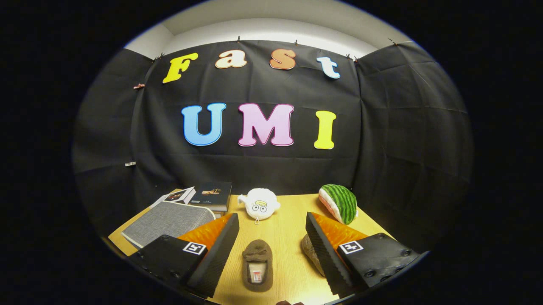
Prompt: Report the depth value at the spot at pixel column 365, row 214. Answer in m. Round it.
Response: 0.52m.

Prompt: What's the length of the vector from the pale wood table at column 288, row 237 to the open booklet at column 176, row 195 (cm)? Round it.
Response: 58cm.

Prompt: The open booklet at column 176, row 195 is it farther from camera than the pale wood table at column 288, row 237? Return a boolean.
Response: True

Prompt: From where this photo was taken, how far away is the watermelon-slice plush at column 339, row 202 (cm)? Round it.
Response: 50cm.

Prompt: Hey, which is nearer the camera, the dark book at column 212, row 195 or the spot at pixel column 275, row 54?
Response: The dark book at column 212, row 195.

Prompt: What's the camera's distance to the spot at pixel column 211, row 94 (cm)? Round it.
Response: 75cm.

